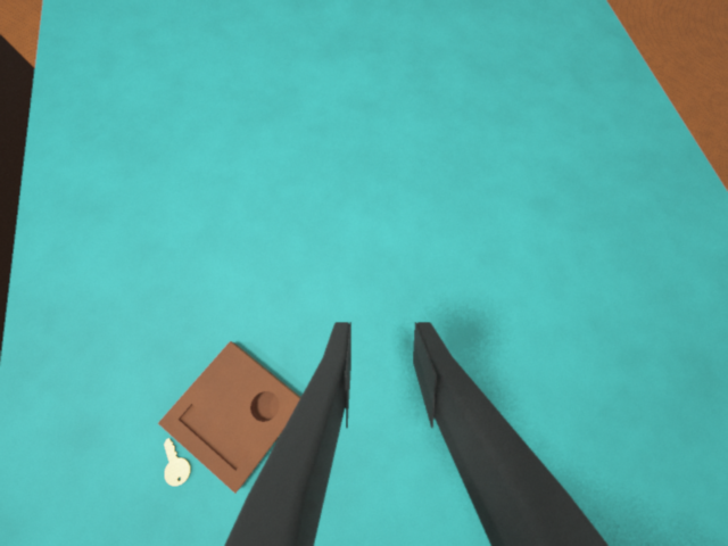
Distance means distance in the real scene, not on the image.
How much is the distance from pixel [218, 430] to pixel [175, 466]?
approximately 49mm

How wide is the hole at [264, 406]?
approximately 27mm

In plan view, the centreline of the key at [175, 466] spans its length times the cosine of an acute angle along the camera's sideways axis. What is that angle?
approximately 44°

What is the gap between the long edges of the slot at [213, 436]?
approximately 17mm

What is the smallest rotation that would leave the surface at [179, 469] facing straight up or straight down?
approximately 0°

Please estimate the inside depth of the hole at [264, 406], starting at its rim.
approximately 13mm

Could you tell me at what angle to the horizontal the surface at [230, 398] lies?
approximately 0°

